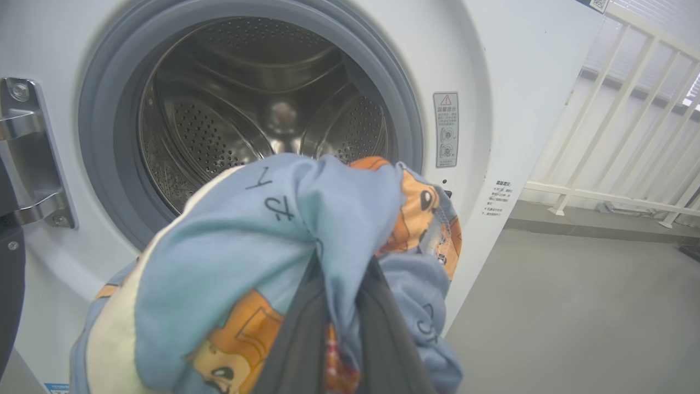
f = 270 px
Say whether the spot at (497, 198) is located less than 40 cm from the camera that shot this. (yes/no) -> Yes.
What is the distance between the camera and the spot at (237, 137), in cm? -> 51.4
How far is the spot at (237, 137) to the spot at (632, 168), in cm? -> 171.0
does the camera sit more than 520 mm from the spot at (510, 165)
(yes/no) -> No.
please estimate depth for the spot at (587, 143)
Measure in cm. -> 115.7
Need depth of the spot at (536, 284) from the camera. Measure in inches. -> 36.4
